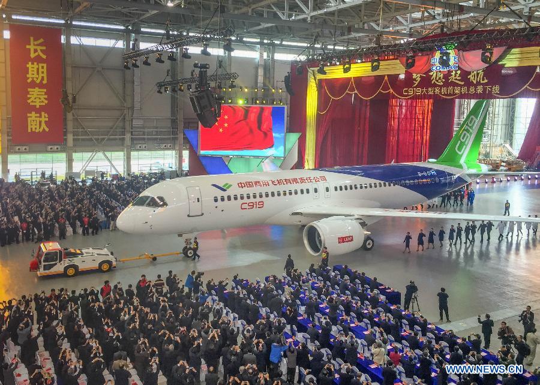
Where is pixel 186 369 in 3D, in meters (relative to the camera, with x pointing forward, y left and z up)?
(10.45, 1.71, -3.63)

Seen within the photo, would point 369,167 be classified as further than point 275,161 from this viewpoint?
No

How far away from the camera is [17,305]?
13688 mm

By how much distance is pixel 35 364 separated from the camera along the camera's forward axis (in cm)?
1068

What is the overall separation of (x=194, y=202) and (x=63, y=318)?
7991mm

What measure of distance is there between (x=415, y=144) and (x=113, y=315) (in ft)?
105

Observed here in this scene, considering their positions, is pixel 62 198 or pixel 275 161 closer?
pixel 62 198

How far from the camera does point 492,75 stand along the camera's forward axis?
91.4 ft

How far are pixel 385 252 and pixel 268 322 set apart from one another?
436 inches

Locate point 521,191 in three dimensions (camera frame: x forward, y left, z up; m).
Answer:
(40.47, -19.93, 0.12)

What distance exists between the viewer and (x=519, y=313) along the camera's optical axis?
52.1ft

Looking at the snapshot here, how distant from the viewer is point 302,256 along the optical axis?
22031mm

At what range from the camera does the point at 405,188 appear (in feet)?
86.7

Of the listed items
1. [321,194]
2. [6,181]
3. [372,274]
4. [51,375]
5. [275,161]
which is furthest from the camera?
[275,161]

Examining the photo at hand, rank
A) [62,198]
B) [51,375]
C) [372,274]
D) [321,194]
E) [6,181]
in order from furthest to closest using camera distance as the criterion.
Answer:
[6,181] > [62,198] > [321,194] > [372,274] > [51,375]

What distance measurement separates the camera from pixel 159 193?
20.4 m

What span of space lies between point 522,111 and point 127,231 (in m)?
60.3

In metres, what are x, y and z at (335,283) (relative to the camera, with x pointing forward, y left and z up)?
(16.48, -2.12, -2.94)

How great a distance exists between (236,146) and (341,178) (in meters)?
17.4

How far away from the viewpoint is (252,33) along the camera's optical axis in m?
44.2

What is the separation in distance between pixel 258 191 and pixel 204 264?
4041 mm

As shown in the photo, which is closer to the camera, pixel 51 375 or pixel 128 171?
pixel 51 375

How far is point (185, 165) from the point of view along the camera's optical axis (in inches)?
1825
